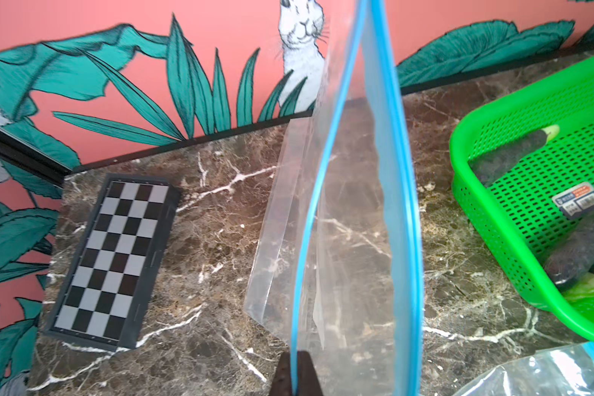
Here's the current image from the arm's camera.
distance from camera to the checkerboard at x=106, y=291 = 0.376 m.
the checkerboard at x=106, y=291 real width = 0.130 m.
